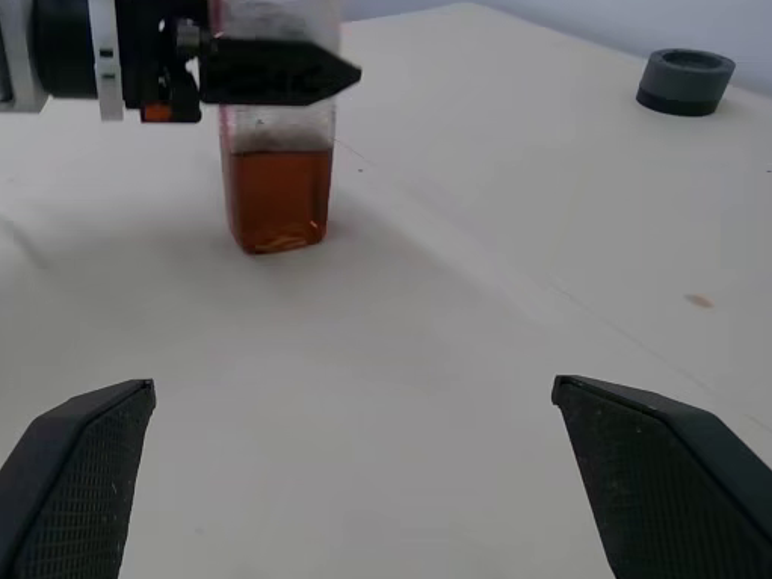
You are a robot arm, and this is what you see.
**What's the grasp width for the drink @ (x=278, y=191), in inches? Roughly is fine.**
2

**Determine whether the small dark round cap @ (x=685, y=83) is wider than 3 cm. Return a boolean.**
True

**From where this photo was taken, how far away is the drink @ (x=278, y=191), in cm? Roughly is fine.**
32

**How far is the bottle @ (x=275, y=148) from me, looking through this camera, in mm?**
299

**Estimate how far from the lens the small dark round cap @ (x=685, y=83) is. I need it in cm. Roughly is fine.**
48

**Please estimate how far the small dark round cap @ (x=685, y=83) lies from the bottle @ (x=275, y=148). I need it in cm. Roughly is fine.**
39

